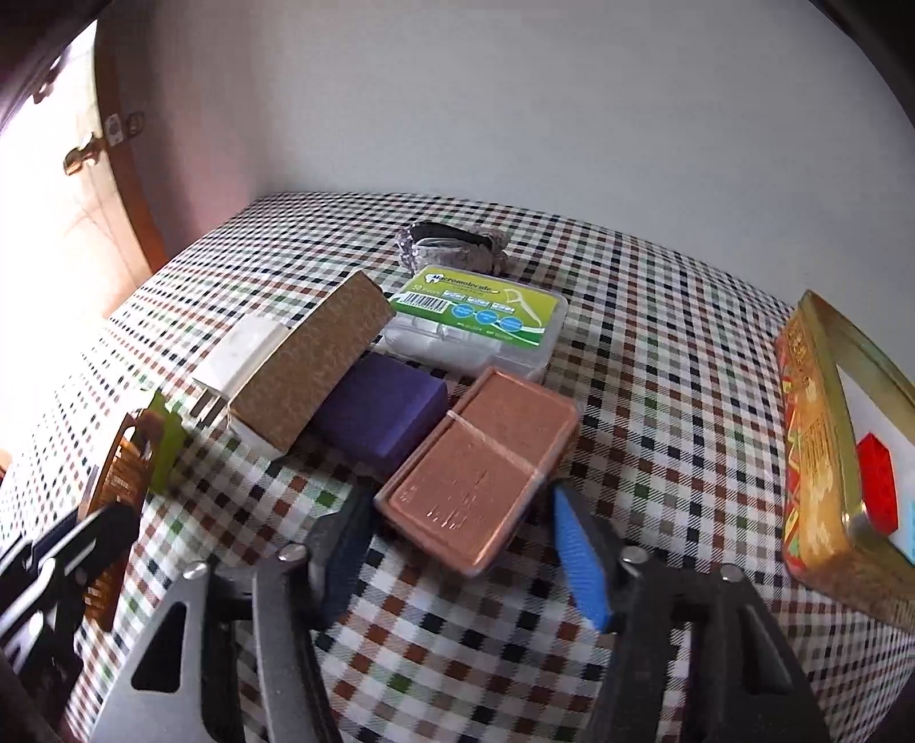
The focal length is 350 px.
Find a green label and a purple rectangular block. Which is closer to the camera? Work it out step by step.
Green label: at (484, 305), depth ≈ 18.1 cm
Purple rectangular block: at (386, 406), depth ≈ 14.3 cm
Compare the depths: 14.3 < 18.1
Answer: purple rectangular block
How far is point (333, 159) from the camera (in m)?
0.346
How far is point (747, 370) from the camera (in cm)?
19.8
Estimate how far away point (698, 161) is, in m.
0.205
